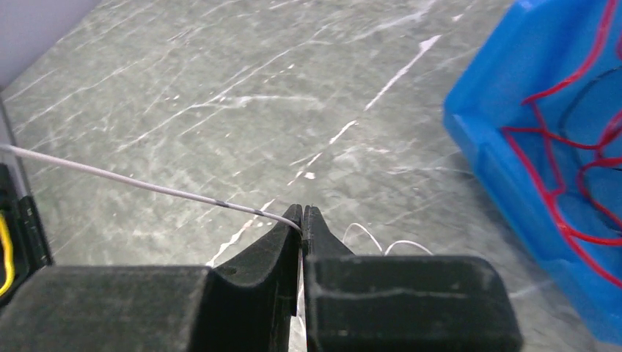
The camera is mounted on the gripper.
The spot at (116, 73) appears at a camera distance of 43.0 cm.
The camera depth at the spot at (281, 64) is 34.0 cm.
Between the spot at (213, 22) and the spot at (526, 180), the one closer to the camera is the spot at (526, 180).
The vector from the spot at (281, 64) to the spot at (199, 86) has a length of 10.3 cm.
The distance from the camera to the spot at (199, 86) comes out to 36.7 cm.
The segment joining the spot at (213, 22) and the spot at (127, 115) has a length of 15.9 cm.
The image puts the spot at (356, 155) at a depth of 27.2 cm.
